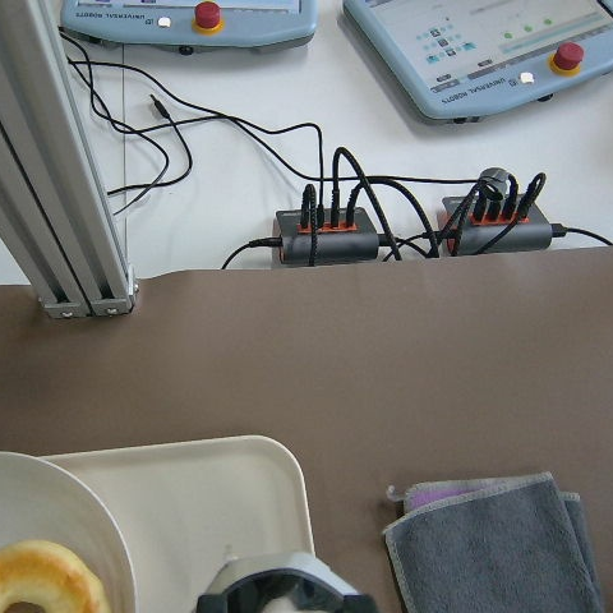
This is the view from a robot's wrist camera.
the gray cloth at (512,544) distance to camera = 390 millimeters
